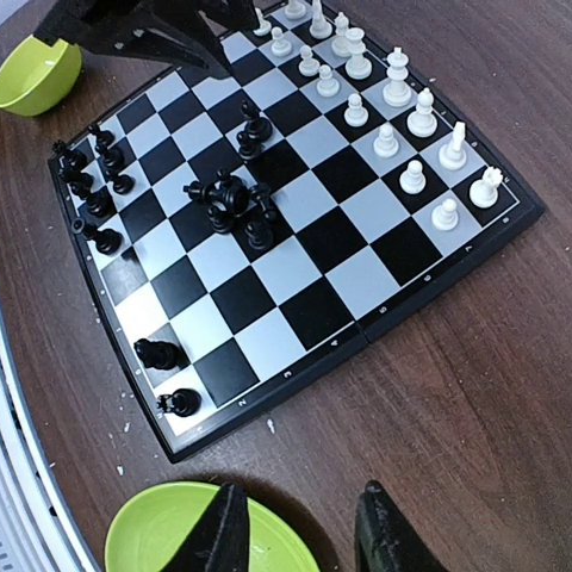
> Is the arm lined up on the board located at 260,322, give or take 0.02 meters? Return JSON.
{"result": false}
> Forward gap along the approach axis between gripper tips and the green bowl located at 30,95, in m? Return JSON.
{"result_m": 0.279}
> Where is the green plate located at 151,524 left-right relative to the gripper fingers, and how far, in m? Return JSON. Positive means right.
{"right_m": -0.096}
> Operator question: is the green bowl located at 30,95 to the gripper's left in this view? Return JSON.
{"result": true}
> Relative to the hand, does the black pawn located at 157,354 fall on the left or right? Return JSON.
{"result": "left"}
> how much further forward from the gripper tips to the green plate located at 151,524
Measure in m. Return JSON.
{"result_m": 0.078}
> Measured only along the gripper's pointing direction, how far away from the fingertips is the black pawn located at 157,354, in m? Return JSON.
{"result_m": 0.129}
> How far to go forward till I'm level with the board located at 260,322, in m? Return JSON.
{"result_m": 0.144}
